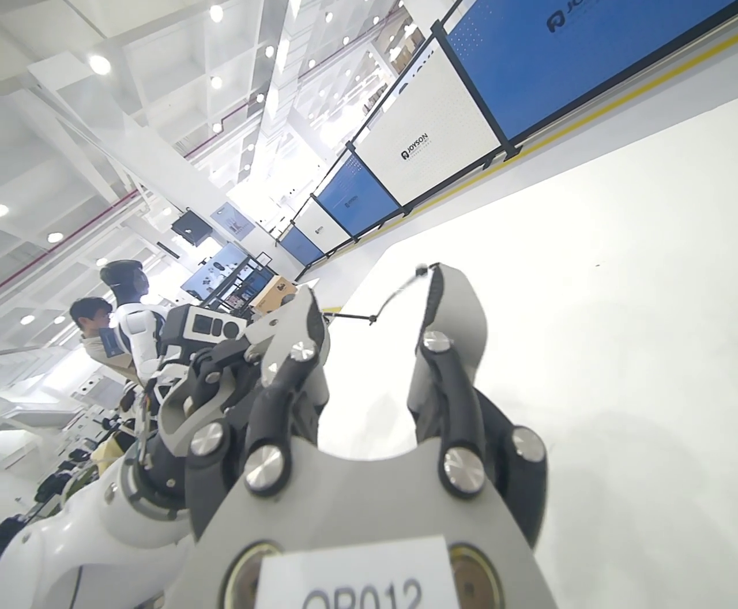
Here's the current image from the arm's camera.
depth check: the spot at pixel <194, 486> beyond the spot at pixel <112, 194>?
nope

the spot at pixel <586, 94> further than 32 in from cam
yep

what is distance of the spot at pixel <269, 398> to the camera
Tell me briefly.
Roughly 2.7 in from the viewpoint.

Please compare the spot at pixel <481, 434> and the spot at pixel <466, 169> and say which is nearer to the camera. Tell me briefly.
Closer: the spot at pixel <481, 434>

